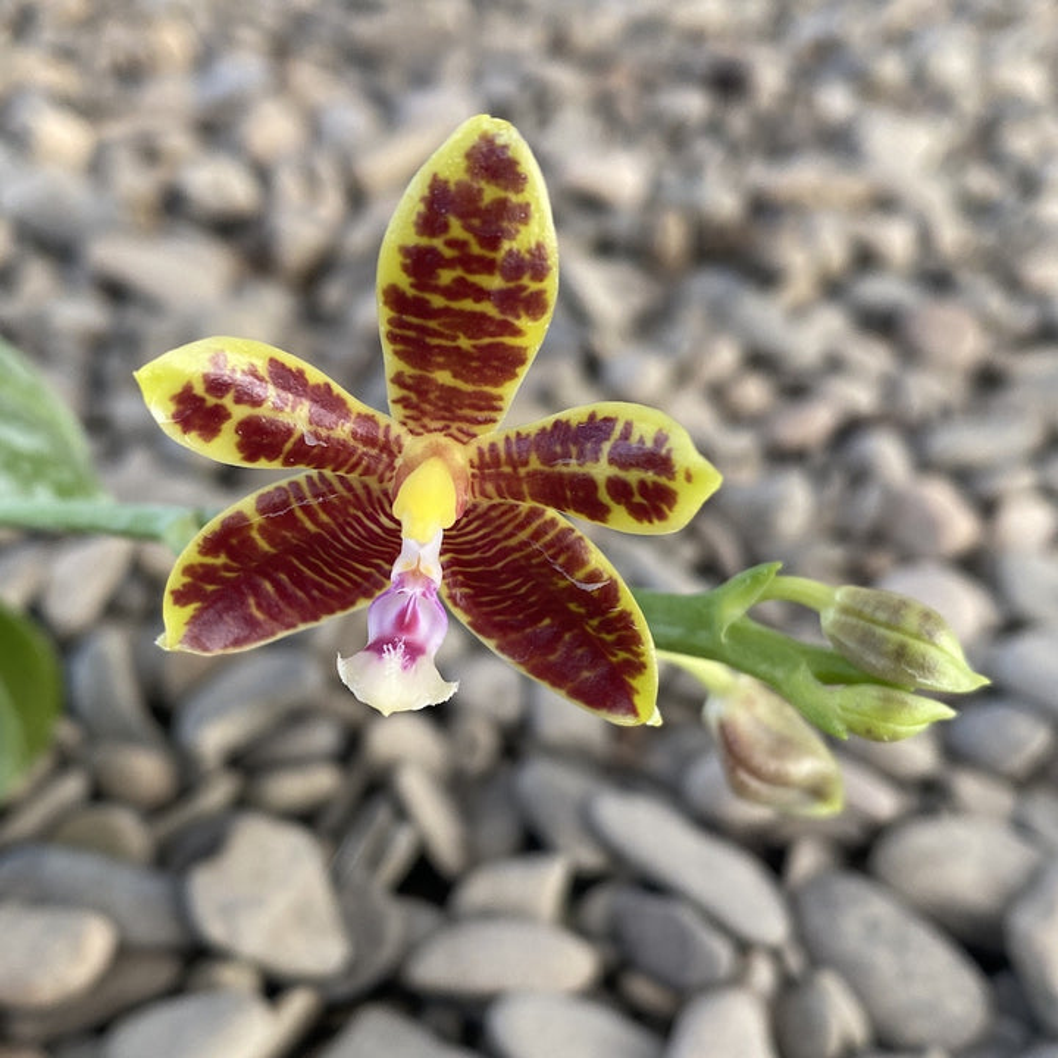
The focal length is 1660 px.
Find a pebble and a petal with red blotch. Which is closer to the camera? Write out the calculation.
Pebble: pixel (500, 960), depth ≈ 21.3 cm
Petal with red blotch: pixel (466, 282), depth ≈ 16.3 cm
Depths: 16.3 < 21.3
Answer: petal with red blotch
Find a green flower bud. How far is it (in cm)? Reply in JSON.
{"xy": [897, 641], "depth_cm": 16.3}
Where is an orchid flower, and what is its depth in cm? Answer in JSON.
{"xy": [432, 465], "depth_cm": 17.2}
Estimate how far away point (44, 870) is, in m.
0.215
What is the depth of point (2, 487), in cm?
21.7
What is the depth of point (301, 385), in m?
0.166
